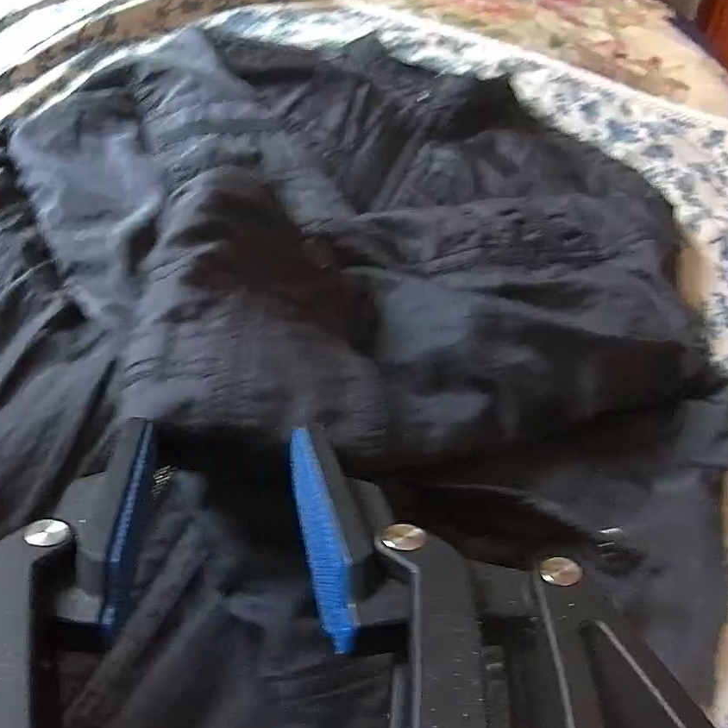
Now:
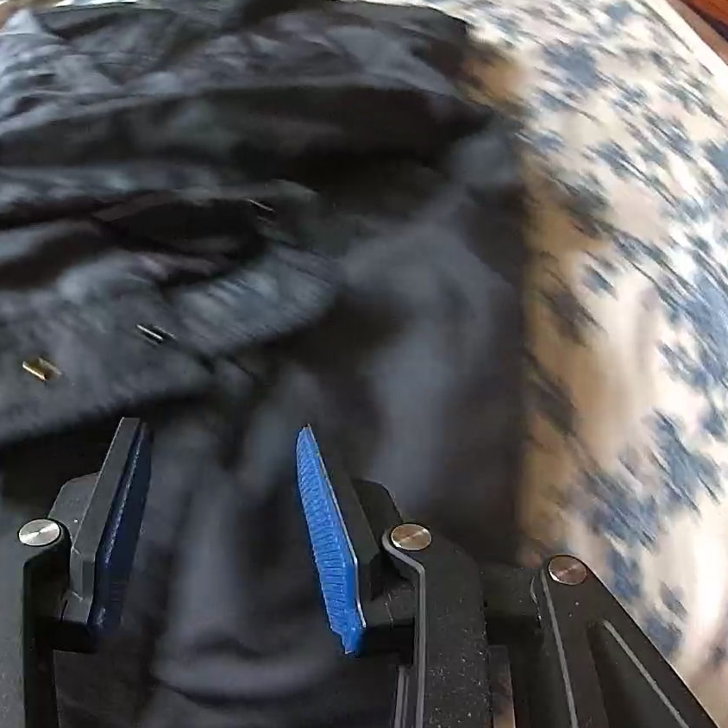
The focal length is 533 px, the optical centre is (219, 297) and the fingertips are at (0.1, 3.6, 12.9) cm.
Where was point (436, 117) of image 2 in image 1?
[681, 373]
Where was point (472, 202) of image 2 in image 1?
[698, 484]
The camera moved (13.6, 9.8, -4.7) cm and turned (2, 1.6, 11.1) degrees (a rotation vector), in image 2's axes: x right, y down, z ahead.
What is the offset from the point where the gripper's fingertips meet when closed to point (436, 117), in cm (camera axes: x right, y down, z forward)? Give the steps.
Match in image 1: (681, 373)
Lens distortion: too large to triangulate
Depth ≈ 26.1 cm
Right of the camera ≈ 11.8 cm
Down from the camera ≈ -9.8 cm
From the fingertips = (right, down, depth) − fingertips = (11.8, -9.8, 26.1) − (0.1, 3.6, 12.9) = (11.7, -13.4, 13.2) cm
Between the fingers? no
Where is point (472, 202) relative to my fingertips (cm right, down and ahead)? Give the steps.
Match in image 1: (698, 484)
Lens distortion: too large to triangulate
Depth ≈ 21.9 cm
Right of the camera ≈ 11.4 cm
Down from the camera ≈ -4.3 cm
From the fingertips = (right, down, depth) − fingertips = (11.4, -4.3, 21.9) − (0.1, 3.6, 12.9) = (11.3, -7.9, 9.0) cm
Between the fingers? no
